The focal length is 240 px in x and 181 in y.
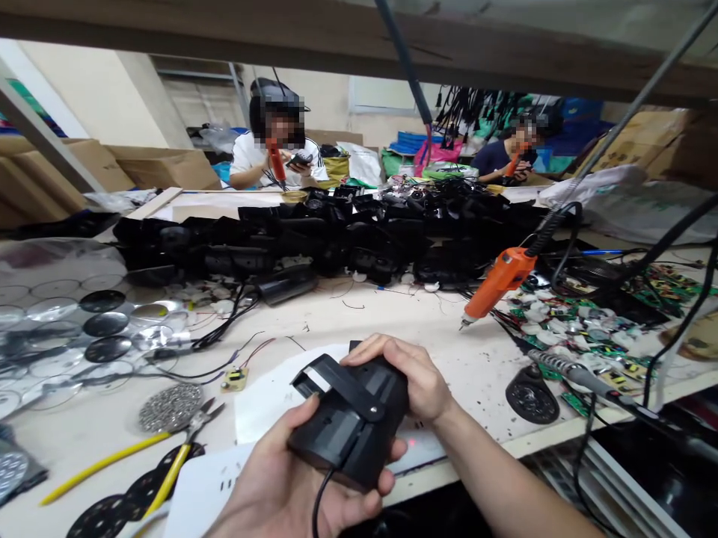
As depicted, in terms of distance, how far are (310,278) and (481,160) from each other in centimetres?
162.0

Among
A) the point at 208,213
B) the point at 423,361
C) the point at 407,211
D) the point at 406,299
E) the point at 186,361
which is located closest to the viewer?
the point at 423,361

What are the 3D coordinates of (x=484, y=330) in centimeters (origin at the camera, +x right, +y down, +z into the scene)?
(24.1, 15.7, 43.6)

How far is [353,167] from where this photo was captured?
101.15 inches

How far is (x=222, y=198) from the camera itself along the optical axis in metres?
1.00

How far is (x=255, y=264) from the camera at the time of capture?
1.597ft

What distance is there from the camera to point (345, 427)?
0.597 feet

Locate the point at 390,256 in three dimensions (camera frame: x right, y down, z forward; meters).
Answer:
(0.077, -0.039, 0.560)

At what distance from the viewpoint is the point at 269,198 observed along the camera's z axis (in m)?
0.93

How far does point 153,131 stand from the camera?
1.29 metres

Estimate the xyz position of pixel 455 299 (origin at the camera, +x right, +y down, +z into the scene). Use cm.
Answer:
(21.4, 8.8, 50.5)

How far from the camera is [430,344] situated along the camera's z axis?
0.41 metres

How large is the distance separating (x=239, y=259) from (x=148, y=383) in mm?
276

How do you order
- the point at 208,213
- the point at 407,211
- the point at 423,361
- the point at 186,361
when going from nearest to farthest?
the point at 423,361 → the point at 186,361 → the point at 407,211 → the point at 208,213

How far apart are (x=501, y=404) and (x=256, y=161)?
1.41 metres

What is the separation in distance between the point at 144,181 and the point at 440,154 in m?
2.23

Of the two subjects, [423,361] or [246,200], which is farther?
[246,200]

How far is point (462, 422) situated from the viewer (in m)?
0.22

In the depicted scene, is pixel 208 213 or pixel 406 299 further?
pixel 208 213

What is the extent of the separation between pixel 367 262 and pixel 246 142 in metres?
1.08

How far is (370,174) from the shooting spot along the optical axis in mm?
2569

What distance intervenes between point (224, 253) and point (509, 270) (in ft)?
1.64

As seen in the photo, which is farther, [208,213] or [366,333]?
[208,213]
